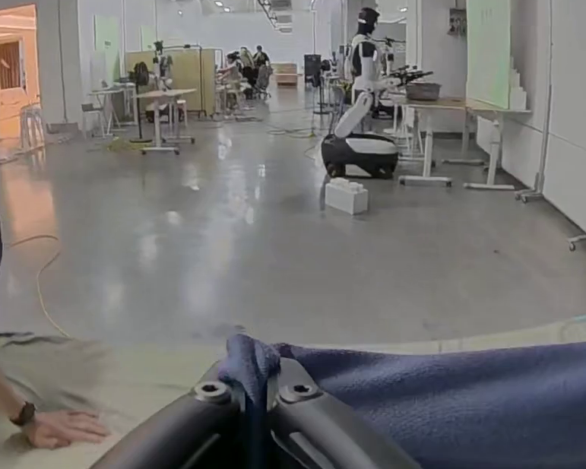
estimated depth of the spot at pixel (144, 281):
2.2 m
depth reading for the spot at pixel (110, 346):
0.9 m
est. distance the spot at pixel (171, 173) to the spot at pixel (68, 467):
3.8 m
the spot at pixel (498, 300) camera depth:
2.0 m
